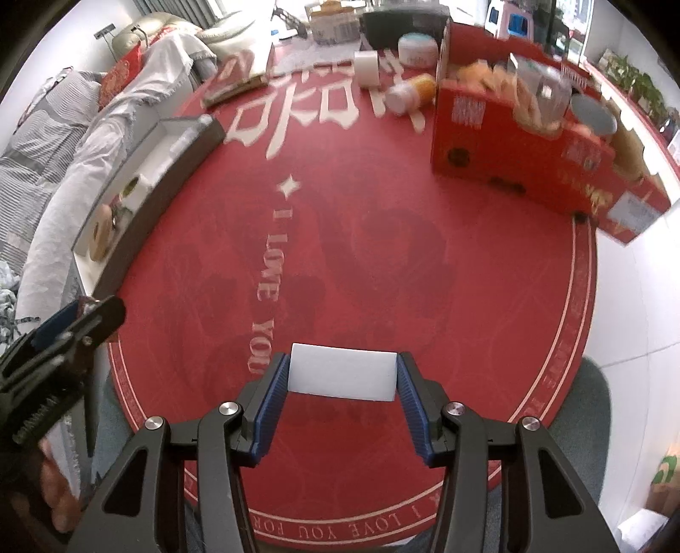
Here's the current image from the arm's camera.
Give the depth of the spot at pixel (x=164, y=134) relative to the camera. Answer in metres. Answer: 0.332 metres.
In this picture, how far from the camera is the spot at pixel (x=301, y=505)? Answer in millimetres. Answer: 141 millimetres.
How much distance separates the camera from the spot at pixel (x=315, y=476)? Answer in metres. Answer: 0.148 metres.
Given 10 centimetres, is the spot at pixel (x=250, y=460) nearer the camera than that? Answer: Yes.
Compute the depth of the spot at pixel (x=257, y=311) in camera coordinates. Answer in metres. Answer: 0.194 metres.
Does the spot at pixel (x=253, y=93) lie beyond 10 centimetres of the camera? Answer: Yes.
